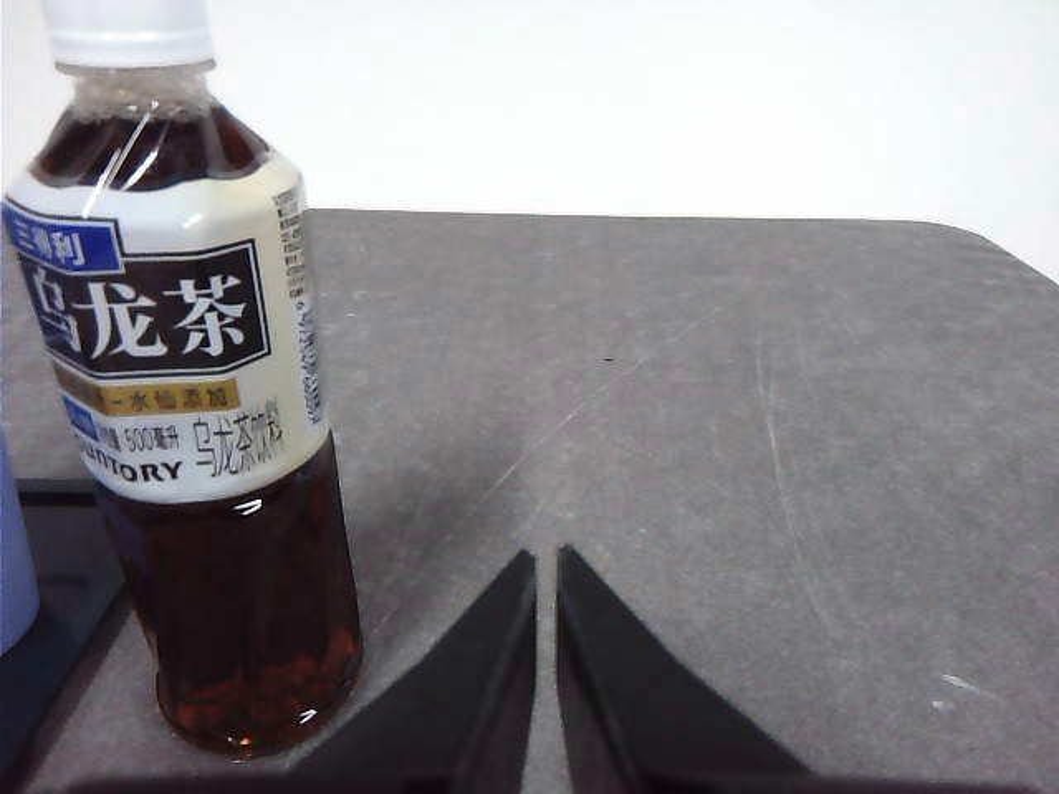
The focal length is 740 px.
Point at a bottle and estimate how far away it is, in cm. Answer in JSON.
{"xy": [153, 222], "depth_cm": 14.8}
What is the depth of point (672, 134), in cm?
66.9
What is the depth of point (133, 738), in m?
0.233
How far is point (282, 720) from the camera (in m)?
0.227
